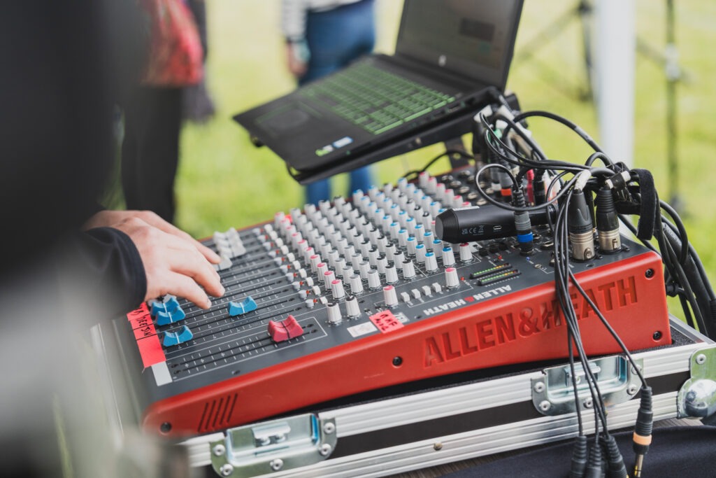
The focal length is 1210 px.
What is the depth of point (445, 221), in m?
1.44
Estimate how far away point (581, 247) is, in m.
1.39
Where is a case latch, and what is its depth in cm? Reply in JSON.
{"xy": [607, 381], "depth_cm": 137.9}
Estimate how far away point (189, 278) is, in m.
1.38
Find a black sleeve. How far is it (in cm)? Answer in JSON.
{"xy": [106, 269], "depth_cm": 129.2}
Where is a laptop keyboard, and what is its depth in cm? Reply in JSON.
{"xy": [375, 97], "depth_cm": 189.8}
